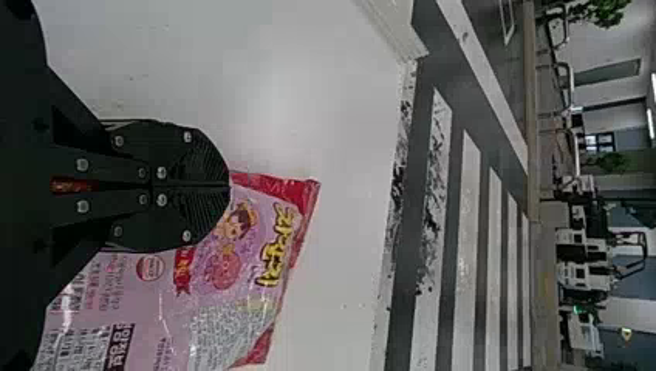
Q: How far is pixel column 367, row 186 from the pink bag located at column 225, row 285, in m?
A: 0.26 m
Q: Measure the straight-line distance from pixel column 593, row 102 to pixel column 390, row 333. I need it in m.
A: 15.08 m
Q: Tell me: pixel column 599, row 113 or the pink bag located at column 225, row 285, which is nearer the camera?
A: The pink bag located at column 225, row 285
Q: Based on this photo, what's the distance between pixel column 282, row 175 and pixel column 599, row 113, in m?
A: 16.25 m
